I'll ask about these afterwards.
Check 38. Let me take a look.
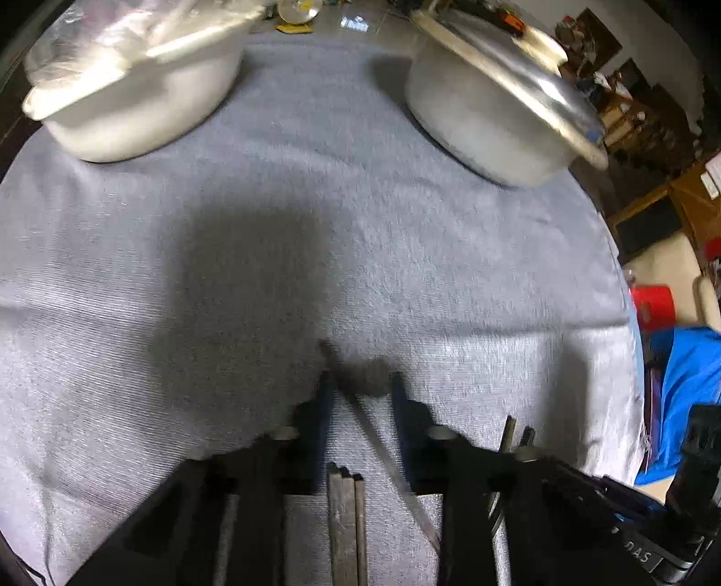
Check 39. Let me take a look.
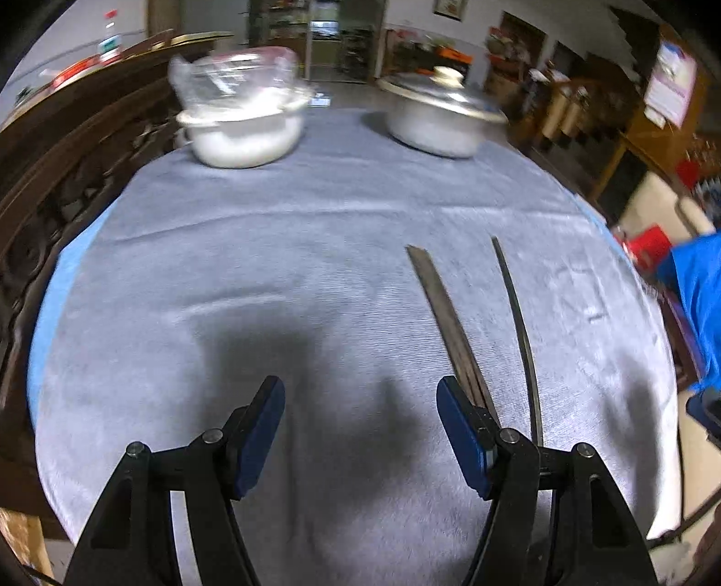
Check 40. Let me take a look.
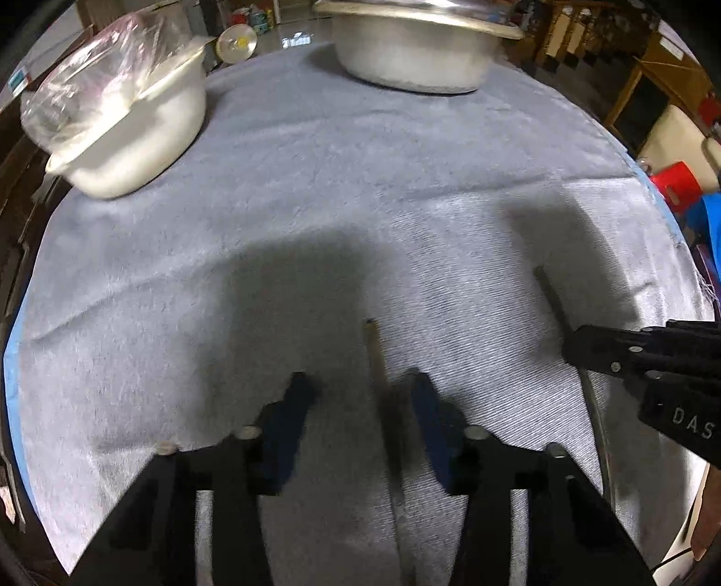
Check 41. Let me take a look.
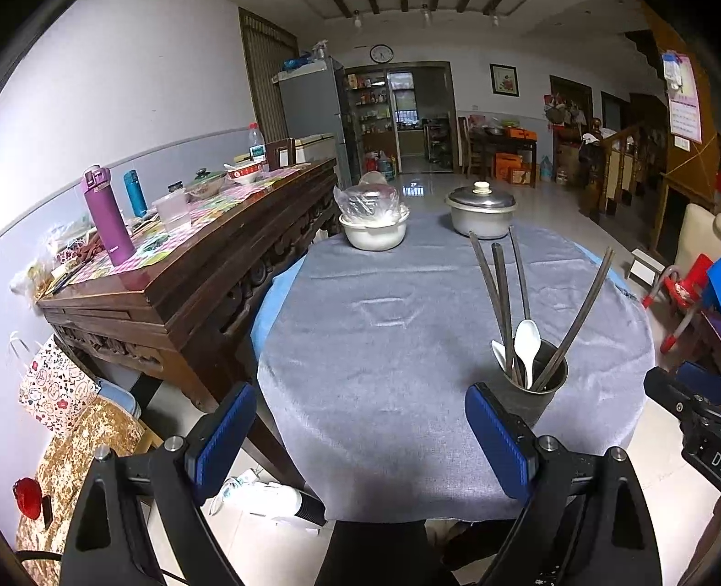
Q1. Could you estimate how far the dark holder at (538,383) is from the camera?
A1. Approximately 246 millimetres.

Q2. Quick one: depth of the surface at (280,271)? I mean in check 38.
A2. Approximately 140 millimetres.

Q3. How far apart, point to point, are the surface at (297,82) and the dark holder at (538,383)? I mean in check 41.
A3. Approximately 3327 millimetres.

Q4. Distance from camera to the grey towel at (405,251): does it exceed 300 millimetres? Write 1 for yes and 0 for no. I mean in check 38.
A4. 0

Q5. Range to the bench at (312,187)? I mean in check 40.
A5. Approximately 169 millimetres.

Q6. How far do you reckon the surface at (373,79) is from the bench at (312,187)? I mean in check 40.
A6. Approximately 161 millimetres.

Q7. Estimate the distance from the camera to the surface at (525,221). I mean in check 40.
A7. Approximately 161 millimetres.

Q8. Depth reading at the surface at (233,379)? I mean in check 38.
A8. Approximately 116 millimetres.

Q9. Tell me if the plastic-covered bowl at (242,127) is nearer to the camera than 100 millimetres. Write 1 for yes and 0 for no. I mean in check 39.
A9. 0

